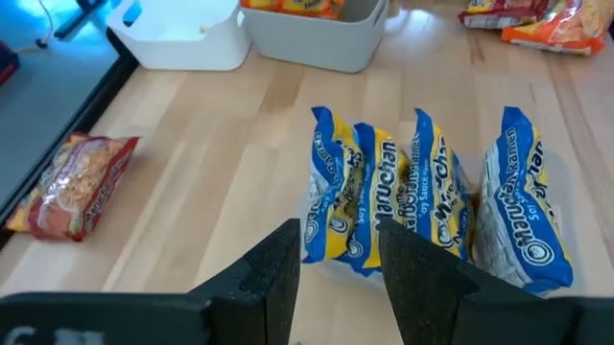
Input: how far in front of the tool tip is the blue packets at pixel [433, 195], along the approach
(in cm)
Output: 10.6 centimeters
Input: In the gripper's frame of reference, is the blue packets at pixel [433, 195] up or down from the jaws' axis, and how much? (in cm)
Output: 3.4 centimeters down
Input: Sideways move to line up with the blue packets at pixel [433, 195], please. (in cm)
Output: 7.7 centimeters to the right
